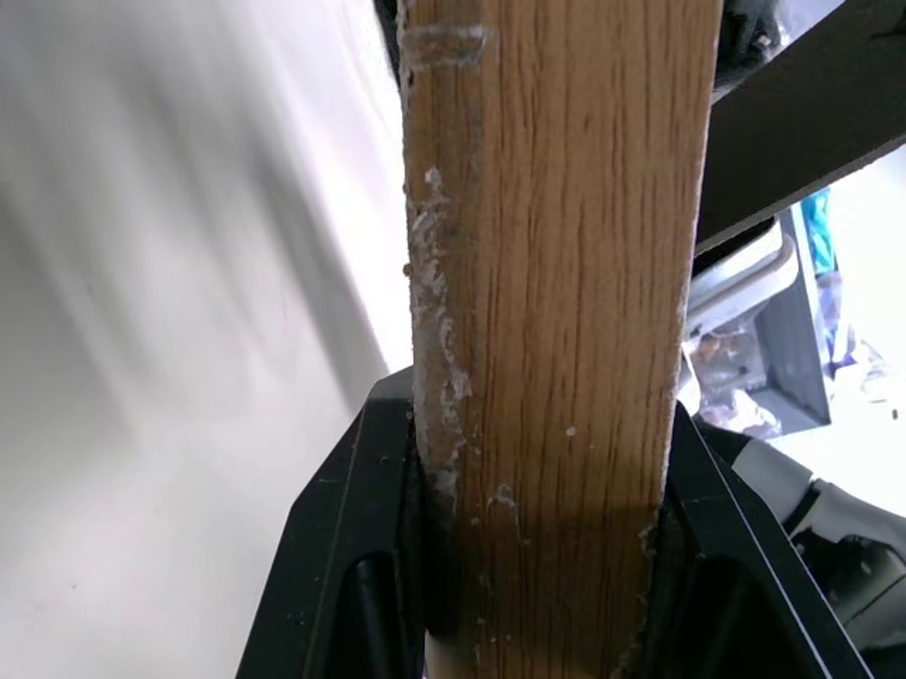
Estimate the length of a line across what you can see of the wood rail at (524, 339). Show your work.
True span ≈ 2.8 cm
Opposite edges: (414, 339), (680, 339)
Span in pixels = 680 - 414 = 266 px
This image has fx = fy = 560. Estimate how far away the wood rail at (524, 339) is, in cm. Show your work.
Distance from the camera = focal length * true span / span in pixels = 560 * 2.8 / 266 = 5.9 cm
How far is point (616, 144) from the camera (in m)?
0.055
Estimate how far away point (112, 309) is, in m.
0.156
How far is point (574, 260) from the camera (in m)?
0.057
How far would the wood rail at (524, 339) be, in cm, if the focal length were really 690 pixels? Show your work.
Distance from the camera = focal length * true span / span in pixels = 690 * 2.8 / 266 = 7.3 cm
